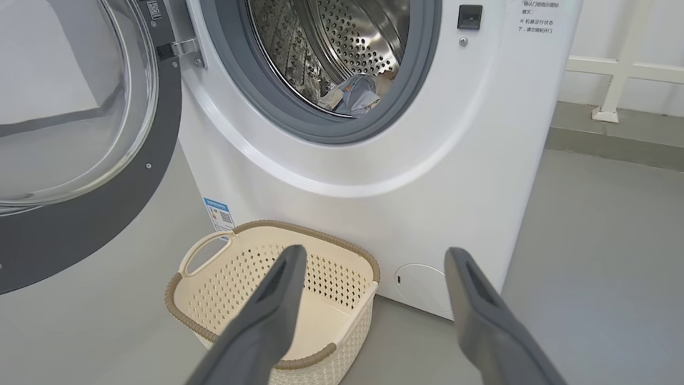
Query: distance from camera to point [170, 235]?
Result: It's 31.9 in away.
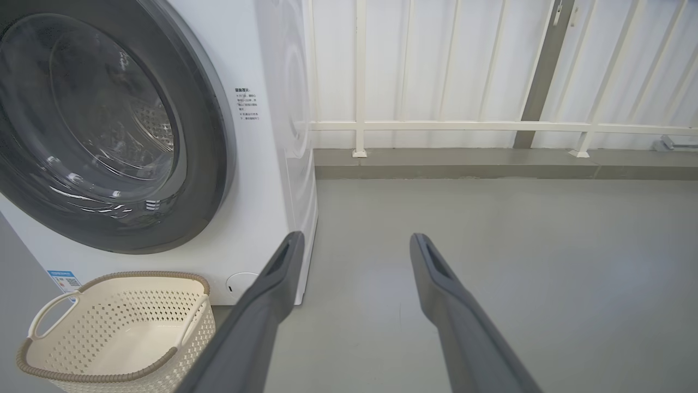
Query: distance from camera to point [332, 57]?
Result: It's 42.5 in away.
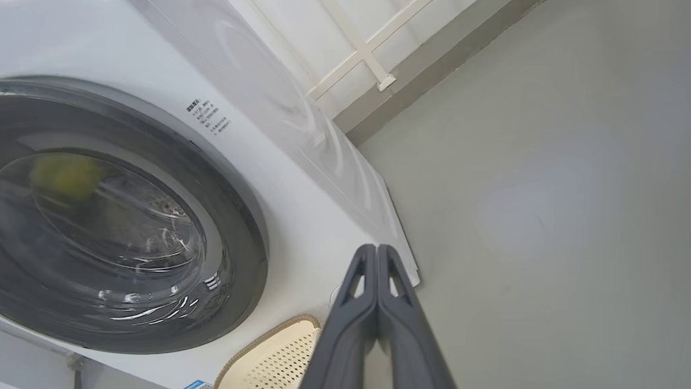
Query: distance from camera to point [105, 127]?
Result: It's 14.6 in away.
